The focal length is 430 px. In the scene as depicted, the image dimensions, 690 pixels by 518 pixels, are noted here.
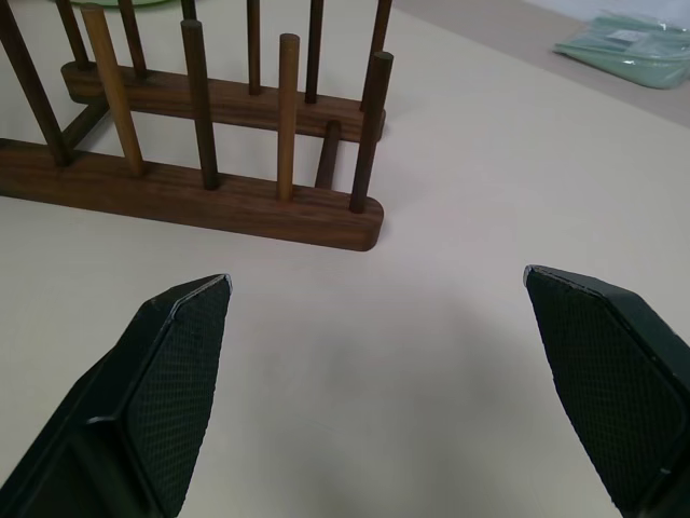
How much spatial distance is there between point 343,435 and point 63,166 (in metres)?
0.192

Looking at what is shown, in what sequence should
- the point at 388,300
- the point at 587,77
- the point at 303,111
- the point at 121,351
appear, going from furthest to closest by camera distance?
1. the point at 587,77
2. the point at 303,111
3. the point at 388,300
4. the point at 121,351

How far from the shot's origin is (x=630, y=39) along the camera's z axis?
0.454 meters

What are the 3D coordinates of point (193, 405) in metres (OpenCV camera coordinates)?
(-0.027, 0.027, 0.078)

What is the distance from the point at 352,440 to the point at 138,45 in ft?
0.920

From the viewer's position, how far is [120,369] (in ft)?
0.203

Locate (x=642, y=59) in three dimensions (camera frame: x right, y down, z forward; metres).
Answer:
(0.305, -0.202, 0.425)

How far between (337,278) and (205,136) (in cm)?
8.8

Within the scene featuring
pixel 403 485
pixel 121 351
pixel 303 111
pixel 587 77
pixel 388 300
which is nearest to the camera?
pixel 121 351

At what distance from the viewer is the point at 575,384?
0.082 m

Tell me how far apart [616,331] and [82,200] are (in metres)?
0.238

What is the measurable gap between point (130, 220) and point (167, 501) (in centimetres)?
18.4

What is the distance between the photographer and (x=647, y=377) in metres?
0.063

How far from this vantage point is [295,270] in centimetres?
20.7

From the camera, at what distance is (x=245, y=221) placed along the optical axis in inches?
8.38

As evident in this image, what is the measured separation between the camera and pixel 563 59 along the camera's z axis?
44.9cm

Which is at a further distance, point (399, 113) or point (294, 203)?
point (399, 113)

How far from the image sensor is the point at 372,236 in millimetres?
213

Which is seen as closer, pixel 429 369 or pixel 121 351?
pixel 121 351

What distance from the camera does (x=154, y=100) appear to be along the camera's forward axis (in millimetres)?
288

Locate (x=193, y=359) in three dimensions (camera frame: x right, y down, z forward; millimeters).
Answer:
(-27, 19, 79)

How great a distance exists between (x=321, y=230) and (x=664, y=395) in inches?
6.44
